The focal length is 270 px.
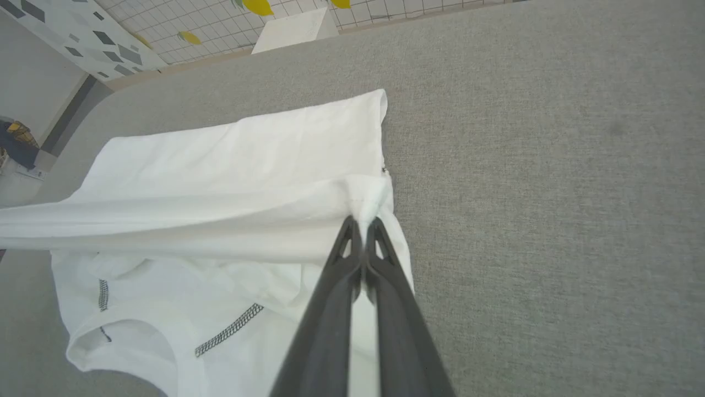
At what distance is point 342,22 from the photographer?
80.0cm

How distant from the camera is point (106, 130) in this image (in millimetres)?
411

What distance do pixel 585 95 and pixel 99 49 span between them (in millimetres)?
1644

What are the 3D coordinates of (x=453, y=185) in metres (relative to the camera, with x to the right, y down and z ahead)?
(0.065, -0.008, 0.174)

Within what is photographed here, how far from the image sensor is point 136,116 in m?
0.392

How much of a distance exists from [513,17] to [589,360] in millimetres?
263

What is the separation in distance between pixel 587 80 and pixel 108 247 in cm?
40.0

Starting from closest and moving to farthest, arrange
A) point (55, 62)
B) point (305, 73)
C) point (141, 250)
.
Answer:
point (141, 250) < point (305, 73) < point (55, 62)

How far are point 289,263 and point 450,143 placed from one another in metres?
0.138

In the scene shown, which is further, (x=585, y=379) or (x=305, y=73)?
(x=305, y=73)

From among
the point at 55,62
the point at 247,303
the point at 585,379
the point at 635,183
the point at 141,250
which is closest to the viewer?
the point at 585,379

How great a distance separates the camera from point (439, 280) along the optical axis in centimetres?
15.2

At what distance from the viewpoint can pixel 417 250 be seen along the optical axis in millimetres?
163

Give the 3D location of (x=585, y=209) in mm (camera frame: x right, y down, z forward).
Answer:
(127, 7, 144)

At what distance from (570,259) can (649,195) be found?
2.20 inches

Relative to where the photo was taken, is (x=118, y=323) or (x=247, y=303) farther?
(x=118, y=323)

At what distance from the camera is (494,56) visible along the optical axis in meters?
0.215

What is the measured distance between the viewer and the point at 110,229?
22.7 centimetres

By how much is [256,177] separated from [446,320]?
17.3cm

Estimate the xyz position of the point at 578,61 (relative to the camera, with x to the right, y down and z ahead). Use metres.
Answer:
(0.162, -0.098, 0.187)

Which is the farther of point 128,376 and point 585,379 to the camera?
point 128,376

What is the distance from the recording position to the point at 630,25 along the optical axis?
7.42 inches

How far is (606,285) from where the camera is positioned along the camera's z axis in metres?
0.129
